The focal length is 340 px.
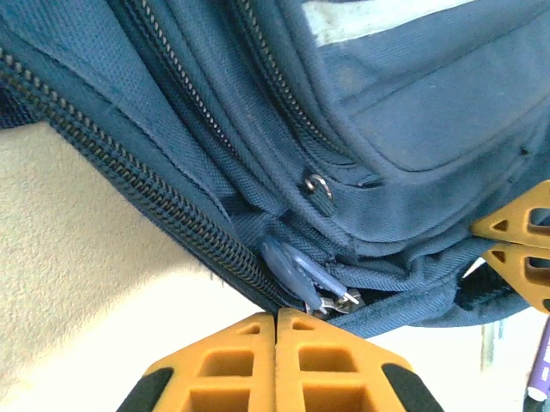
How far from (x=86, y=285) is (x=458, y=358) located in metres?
0.265

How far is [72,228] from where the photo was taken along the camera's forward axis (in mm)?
99

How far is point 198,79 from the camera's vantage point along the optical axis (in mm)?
81

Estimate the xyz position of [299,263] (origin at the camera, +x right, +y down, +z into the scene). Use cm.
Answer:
(0.8, 1.8, 10.0)

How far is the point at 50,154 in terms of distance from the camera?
95mm

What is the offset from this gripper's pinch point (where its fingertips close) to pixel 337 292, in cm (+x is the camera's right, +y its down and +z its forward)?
(2.0, -0.6, 1.1)

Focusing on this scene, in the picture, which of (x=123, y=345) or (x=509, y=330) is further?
(x=509, y=330)

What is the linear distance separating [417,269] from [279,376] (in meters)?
0.078

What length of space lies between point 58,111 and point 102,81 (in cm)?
1.1

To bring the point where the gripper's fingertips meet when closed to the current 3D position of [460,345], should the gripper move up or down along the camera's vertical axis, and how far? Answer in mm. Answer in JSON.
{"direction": "down", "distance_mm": 73}

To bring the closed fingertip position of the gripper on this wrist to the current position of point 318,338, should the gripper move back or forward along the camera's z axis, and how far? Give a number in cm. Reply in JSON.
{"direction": "back", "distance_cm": 2.0}

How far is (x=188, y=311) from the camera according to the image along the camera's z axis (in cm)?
12.1

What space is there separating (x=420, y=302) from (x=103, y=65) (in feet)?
0.402

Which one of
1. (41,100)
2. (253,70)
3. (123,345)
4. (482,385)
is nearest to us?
(41,100)

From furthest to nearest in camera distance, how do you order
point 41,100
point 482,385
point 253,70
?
point 482,385, point 253,70, point 41,100

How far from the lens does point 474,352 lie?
0.267 m

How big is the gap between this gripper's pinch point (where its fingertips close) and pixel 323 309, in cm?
1.9

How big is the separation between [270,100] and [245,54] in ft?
0.044

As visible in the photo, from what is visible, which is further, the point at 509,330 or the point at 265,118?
the point at 509,330

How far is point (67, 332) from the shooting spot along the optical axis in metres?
0.099

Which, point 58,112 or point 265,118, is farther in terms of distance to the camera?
point 265,118

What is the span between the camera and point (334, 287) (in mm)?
104

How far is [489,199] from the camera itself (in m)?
0.159

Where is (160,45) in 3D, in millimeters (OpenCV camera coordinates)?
(-26, -37, 78)

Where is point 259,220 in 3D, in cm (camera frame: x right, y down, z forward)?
(-0.3, 0.5, 10.0)

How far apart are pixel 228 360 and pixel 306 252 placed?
0.042 metres

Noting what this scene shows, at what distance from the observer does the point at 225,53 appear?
82 mm
